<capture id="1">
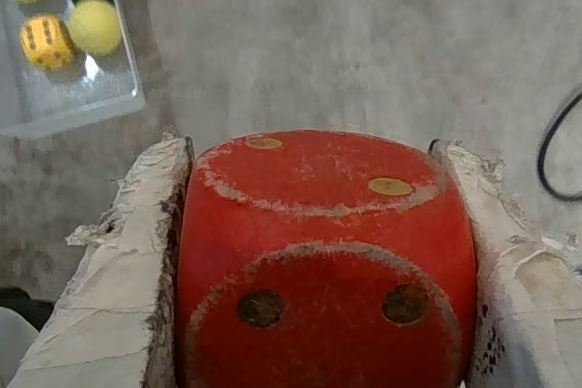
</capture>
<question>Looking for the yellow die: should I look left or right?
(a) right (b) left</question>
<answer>(b)</answer>
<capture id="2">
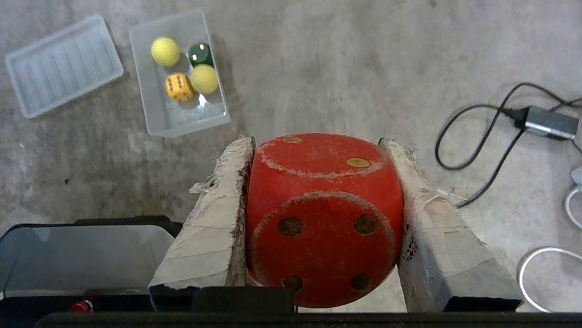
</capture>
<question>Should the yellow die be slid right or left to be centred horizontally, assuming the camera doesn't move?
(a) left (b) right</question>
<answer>(b)</answer>
